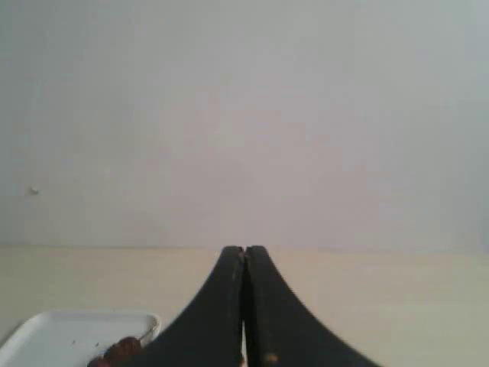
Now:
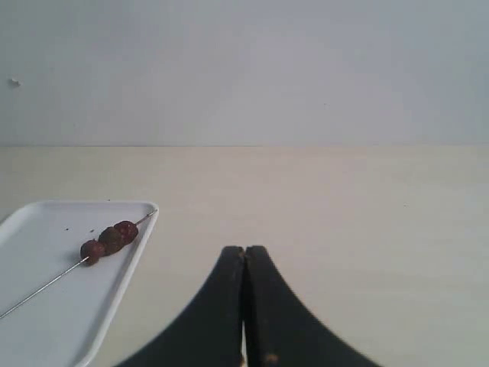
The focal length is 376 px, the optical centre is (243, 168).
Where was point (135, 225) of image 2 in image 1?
[139, 340]
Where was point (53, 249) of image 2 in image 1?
[60, 365]
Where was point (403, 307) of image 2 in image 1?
out of view
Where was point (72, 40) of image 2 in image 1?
[91, 155]
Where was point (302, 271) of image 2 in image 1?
out of view
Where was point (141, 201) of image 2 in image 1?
[144, 312]
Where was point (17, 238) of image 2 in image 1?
[27, 351]
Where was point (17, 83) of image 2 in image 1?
[37, 192]
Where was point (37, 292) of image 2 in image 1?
out of view
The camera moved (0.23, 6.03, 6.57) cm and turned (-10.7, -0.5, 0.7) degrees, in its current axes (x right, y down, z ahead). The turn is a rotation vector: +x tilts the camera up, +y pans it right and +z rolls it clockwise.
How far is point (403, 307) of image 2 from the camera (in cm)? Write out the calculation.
In image 1: out of view, so can't triangulate
Depth by eye ~ 36.2 cm
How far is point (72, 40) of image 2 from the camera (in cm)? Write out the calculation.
In image 1: (91, 155)
Lens distortion: small
Without the rotation = (91, 155) rotated by (10.7, 0.5, -0.7) degrees = (91, 85)
Shift in y = 85 - 40 = 45 px
Pixels from centre = 85 - 168 = -83 px
Depth = (focal length * move down - pixels from centre * move ahead) / shift = (376 * 6.03 - (-83) * 6.57) / 45 = (2267.28 - (-545.31)) / 45 = 2812.59 / 45 = 62.5 cm
